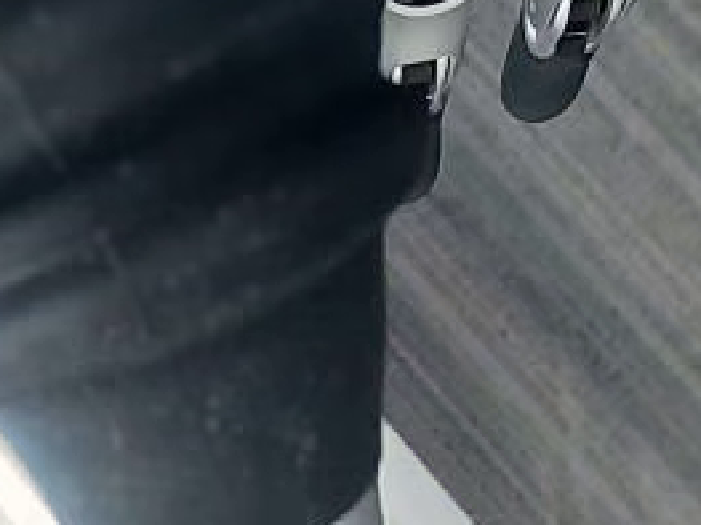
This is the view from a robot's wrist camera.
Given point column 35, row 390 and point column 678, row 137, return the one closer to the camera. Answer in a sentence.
Point column 35, row 390 is closer to the camera.
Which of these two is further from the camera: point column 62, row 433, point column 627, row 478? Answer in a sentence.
Point column 627, row 478 is further away.
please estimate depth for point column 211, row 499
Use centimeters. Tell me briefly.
6.4 centimetres, roughly.
